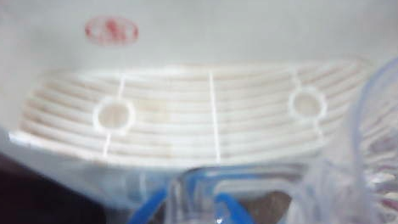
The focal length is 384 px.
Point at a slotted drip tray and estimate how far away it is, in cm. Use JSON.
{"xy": [207, 111], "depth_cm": 23.7}
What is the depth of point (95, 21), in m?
0.188
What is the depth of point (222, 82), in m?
0.244
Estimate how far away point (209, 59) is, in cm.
23.8
